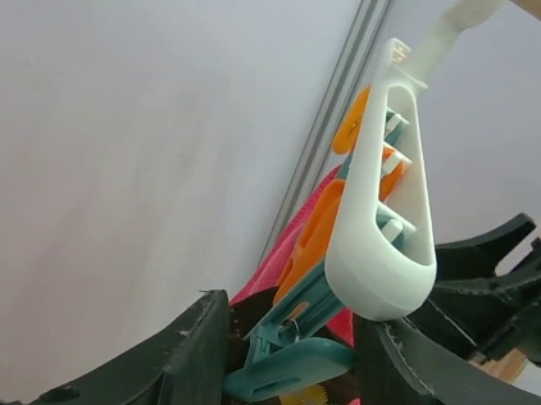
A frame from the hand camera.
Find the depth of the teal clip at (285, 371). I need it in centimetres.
13.1 centimetres

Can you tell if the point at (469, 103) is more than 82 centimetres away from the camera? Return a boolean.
false

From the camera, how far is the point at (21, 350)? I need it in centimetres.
42.9 centimetres

